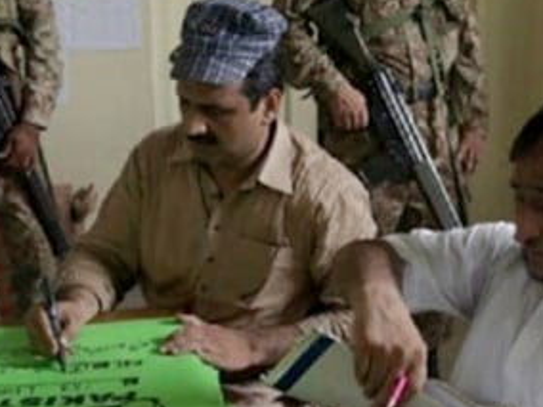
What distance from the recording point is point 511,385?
54.4 inches

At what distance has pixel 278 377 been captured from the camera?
1.28 meters

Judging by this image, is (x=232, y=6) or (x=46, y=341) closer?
(x=46, y=341)

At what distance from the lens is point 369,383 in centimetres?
123

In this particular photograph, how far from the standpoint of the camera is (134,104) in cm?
397

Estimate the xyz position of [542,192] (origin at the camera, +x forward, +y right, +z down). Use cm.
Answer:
(133, 32, -1)

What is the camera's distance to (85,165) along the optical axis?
3.99 metres

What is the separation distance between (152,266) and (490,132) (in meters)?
2.58

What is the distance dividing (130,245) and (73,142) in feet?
6.96

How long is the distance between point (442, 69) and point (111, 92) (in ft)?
4.35

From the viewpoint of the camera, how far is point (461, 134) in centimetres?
321

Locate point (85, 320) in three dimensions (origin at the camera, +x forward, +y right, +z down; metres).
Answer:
(1.62, -0.26, 0.16)

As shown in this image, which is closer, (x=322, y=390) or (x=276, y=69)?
(x=322, y=390)

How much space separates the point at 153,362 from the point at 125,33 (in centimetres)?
263

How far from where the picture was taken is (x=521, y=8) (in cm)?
416

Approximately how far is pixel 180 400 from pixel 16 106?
1.95 m

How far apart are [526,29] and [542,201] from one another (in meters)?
2.99

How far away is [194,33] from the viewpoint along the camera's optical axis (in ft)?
5.75

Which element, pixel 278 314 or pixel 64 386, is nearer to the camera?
pixel 64 386

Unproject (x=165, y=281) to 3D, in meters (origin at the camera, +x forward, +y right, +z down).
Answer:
(1.90, -0.17, 0.13)

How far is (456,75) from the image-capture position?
3.15 m

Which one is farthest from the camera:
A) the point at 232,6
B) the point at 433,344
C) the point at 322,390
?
the point at 433,344

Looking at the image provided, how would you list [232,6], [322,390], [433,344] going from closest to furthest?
[322,390] < [232,6] < [433,344]
